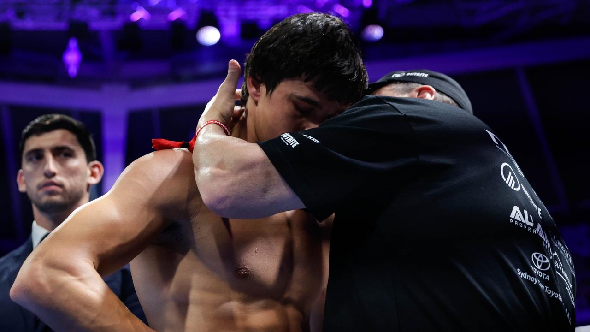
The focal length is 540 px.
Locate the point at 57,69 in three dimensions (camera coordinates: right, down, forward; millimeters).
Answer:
(-3105, -1262, 7074)

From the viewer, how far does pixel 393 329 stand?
49.0 inches

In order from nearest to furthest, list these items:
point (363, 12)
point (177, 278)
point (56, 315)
point (56, 315), point (177, 278), point (363, 12)

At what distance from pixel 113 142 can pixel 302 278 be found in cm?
571

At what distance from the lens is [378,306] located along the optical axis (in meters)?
1.26

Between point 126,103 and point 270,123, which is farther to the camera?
point 126,103

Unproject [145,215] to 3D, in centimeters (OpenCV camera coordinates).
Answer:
(-36, 12, 132)

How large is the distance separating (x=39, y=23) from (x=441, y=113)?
19.0 feet

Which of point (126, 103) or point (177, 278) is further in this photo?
point (126, 103)

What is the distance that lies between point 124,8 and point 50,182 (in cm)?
330

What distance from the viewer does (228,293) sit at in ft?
4.65

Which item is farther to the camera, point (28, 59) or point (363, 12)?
point (28, 59)

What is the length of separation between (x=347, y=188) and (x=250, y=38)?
219 inches

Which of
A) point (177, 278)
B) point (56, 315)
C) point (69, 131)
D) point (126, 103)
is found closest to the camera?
point (56, 315)

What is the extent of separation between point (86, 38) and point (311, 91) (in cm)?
515

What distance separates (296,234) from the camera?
156 cm

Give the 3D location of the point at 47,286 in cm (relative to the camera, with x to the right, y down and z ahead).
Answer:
(-54, 26, 119)

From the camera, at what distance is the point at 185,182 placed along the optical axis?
1405 millimetres

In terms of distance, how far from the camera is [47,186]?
10.2 feet

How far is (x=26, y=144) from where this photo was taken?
3303 mm

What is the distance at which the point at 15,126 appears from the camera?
6797 mm

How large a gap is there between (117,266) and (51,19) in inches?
216

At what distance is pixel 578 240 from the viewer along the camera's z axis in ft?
19.6
